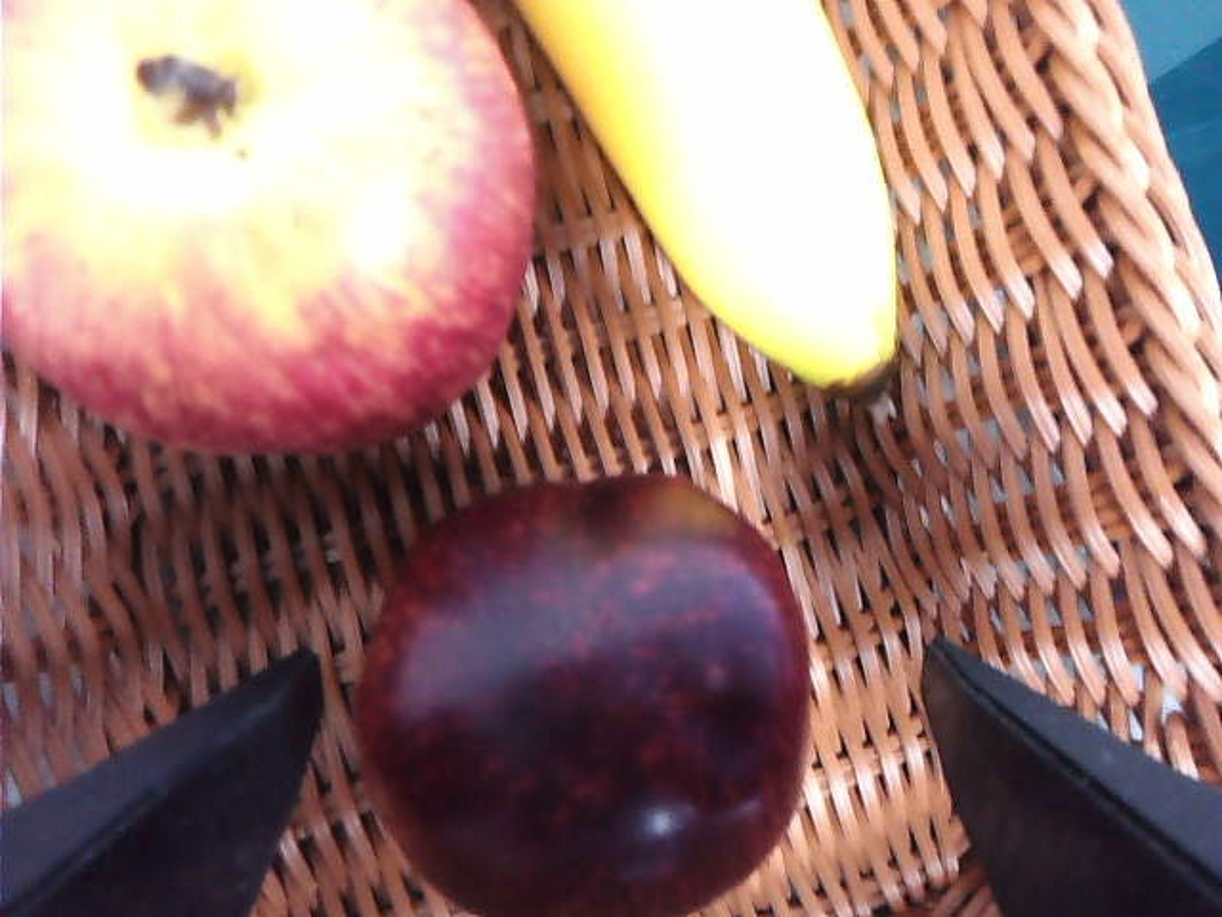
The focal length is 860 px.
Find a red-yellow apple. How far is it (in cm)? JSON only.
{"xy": [249, 211], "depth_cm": 9.1}
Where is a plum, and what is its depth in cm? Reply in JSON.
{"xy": [587, 692], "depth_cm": 9.9}
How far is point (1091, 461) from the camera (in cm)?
13.2
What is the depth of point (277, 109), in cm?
9.2
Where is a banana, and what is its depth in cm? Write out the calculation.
Position in the image: (736, 172)
Edges: (645, 218), (858, 92)
Apparent size = √((858 - 645)² + (218 - 92)²) = 247 px
Actual size ≈ 3.8 cm
Depth = focal length · actual size / apparent size = 860 · 3.8 / 247 = 13.2 cm
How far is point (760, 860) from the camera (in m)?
0.106
